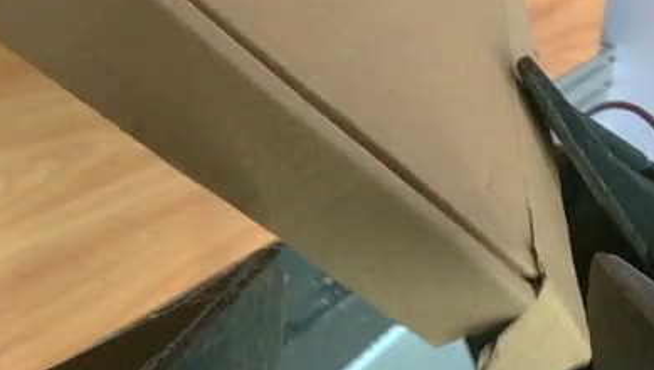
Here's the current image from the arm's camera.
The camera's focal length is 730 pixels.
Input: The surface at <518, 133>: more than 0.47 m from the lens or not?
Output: no
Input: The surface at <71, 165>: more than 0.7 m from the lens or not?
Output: no
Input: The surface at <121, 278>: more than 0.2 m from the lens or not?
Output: yes
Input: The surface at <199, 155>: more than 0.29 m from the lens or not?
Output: no
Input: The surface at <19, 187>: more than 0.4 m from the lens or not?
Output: no
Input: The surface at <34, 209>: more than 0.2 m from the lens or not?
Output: yes
